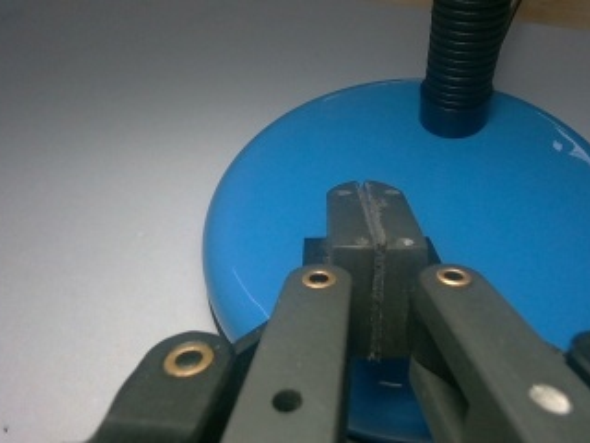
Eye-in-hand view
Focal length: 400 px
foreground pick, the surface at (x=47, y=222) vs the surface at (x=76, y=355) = the surface at (x=76, y=355)
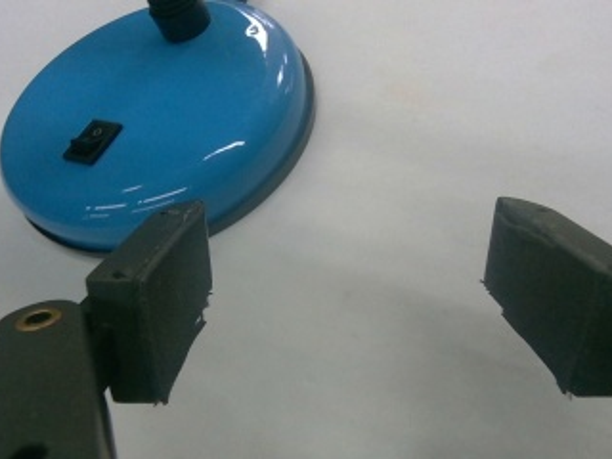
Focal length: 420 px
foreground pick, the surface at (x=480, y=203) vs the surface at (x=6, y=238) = the surface at (x=480, y=203)
